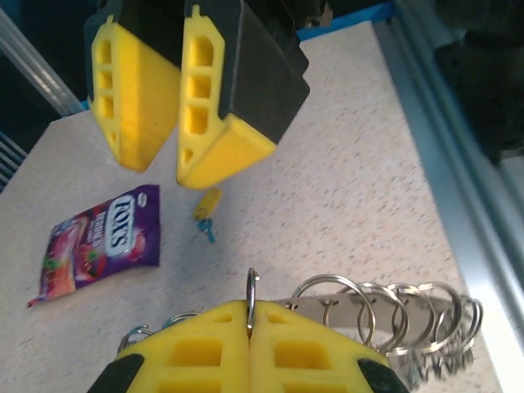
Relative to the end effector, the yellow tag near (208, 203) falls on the left.
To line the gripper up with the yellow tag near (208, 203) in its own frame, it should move 5.2cm to the left and 12.1cm down.
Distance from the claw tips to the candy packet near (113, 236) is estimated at 33.9cm.
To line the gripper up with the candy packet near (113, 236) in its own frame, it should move 16.1cm to the left and 14.8cm down.
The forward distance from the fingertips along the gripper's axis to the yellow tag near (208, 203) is 29.3cm.
